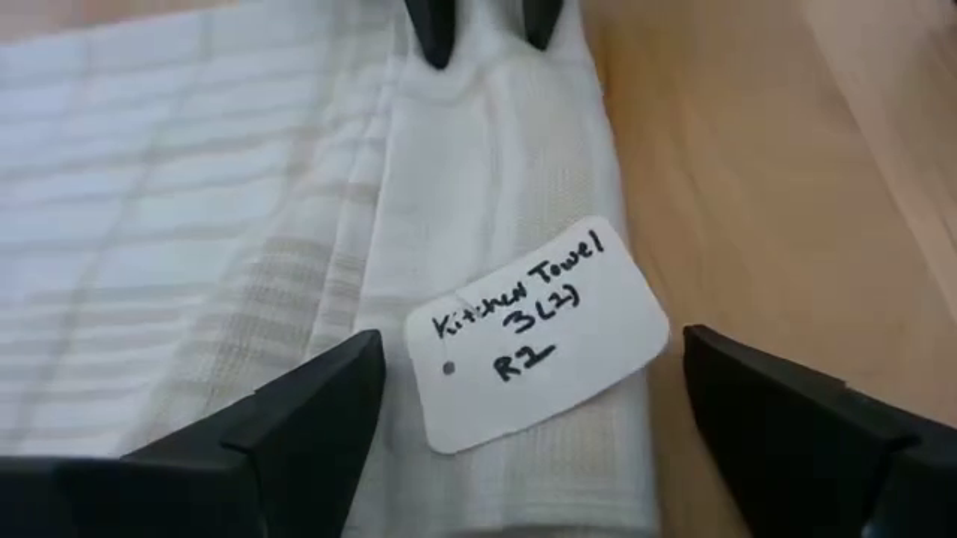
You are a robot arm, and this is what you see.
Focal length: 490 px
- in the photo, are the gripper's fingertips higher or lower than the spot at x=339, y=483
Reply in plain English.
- The gripper's fingertips are higher in the photo.
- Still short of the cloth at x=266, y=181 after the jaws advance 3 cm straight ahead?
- Yep.
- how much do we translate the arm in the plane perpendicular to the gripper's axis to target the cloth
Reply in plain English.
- 7.9 cm to the left and 3.1 cm up, then it's aligned.
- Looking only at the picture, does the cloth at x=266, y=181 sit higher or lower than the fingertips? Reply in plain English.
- The cloth at x=266, y=181 is higher in the picture.
